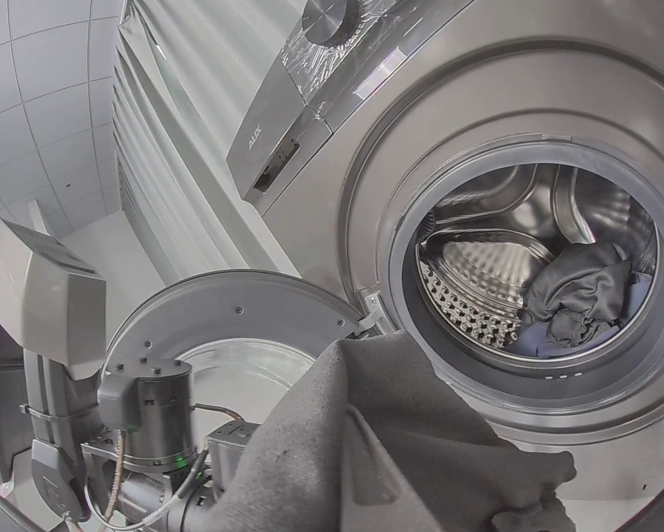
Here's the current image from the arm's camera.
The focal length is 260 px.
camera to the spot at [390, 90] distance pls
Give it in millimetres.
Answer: 199 mm
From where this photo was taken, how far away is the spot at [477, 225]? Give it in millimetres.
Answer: 494 mm
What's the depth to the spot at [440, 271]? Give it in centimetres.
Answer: 58.1 cm
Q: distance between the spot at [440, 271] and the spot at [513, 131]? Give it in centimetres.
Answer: 44.3 cm
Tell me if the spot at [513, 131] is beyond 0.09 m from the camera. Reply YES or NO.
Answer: YES
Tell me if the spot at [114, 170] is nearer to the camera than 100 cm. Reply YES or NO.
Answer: NO
